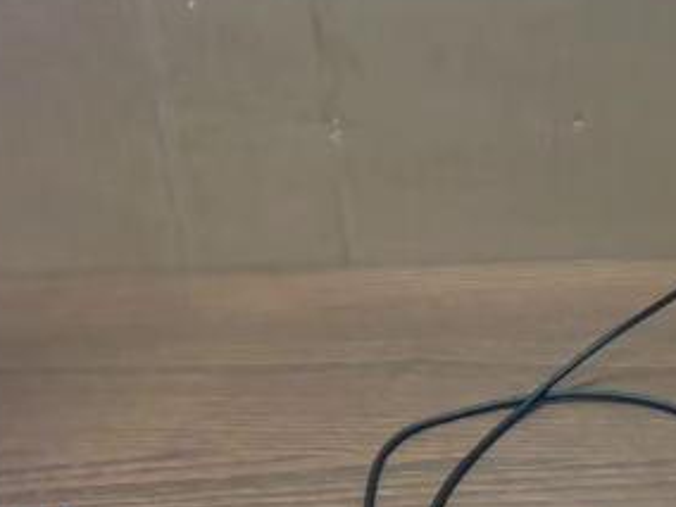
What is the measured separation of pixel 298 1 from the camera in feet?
1.95

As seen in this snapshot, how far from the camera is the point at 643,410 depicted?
0.41 meters

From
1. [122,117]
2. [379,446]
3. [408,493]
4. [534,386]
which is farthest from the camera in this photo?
[122,117]

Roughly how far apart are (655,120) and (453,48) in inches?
6.30

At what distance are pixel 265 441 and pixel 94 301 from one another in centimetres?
28.6

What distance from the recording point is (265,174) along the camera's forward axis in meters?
0.65

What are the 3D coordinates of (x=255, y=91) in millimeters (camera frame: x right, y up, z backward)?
(-62, 127, -629)

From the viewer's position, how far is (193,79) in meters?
0.64

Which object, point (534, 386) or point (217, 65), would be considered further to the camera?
point (217, 65)

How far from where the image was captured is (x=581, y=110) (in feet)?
1.85

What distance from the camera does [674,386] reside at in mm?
423

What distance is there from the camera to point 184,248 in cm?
69.9

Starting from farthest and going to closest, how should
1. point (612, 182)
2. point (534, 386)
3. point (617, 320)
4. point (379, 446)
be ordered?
point (612, 182) → point (617, 320) → point (534, 386) → point (379, 446)

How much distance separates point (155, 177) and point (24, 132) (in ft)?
0.39

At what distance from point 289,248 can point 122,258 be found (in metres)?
0.16

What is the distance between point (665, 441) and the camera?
0.38 metres

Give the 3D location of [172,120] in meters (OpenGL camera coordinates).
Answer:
(-0.131, 0.108, -0.657)

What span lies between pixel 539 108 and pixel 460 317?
17.1 cm

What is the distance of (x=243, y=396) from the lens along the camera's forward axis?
1.611 ft

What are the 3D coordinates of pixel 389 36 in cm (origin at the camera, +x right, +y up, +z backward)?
(4.0, 16.2, -58.4)

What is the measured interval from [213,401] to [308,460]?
98 millimetres

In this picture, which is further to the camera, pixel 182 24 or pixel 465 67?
pixel 182 24

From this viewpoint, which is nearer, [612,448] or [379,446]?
[612,448]
